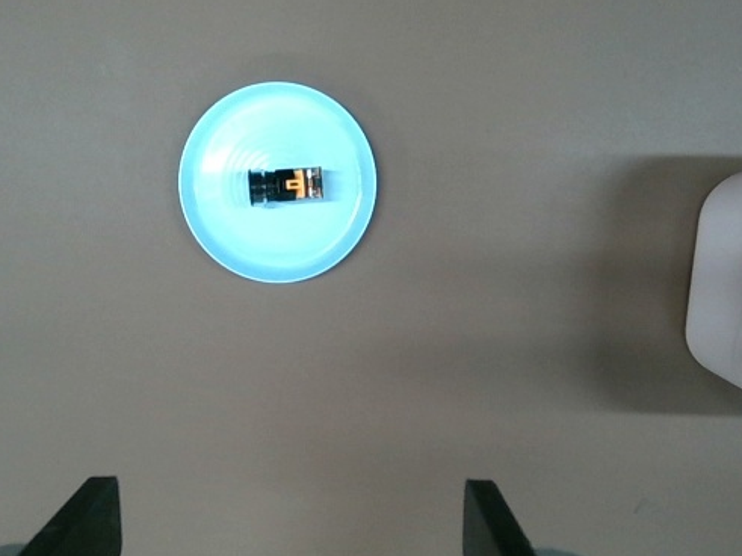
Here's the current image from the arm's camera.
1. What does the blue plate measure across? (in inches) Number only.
7.4
